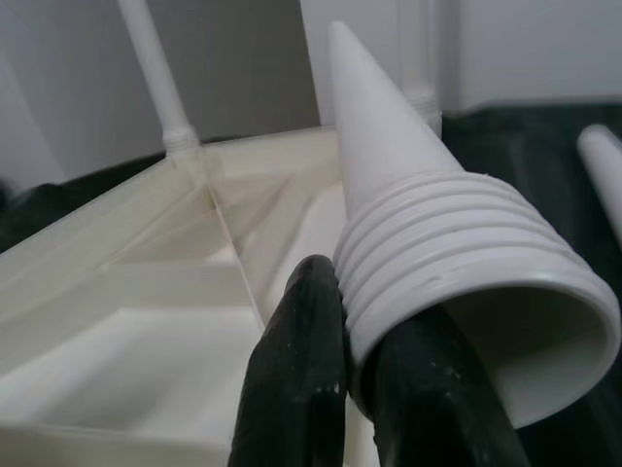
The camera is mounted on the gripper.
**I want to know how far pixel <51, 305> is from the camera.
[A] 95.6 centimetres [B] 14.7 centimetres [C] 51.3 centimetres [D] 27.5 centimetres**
[D] 27.5 centimetres

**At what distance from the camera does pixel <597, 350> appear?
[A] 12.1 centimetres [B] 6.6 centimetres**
[B] 6.6 centimetres

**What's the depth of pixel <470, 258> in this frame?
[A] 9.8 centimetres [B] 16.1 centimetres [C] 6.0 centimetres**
[C] 6.0 centimetres

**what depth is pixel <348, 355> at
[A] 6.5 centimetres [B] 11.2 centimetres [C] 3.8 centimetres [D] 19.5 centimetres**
[A] 6.5 centimetres

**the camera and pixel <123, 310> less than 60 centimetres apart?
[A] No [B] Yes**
[B] Yes

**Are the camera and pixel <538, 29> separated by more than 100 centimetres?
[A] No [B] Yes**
[A] No

